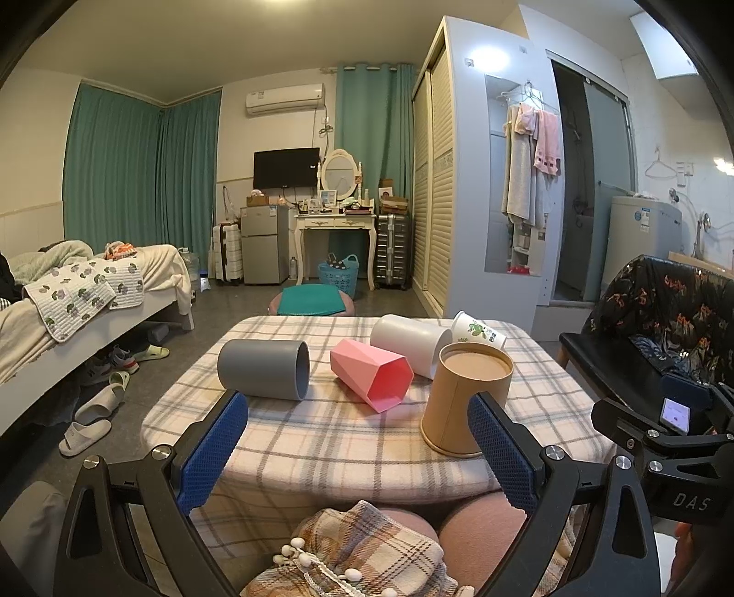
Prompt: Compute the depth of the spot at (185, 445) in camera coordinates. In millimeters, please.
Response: 68 millimeters

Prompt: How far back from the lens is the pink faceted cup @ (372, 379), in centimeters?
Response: 28.7 centimeters

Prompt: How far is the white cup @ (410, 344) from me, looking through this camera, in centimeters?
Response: 35.8 centimeters

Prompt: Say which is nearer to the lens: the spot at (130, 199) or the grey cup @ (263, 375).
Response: the grey cup @ (263, 375)

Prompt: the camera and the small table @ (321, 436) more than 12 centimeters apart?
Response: yes

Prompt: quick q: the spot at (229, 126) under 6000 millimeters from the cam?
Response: yes

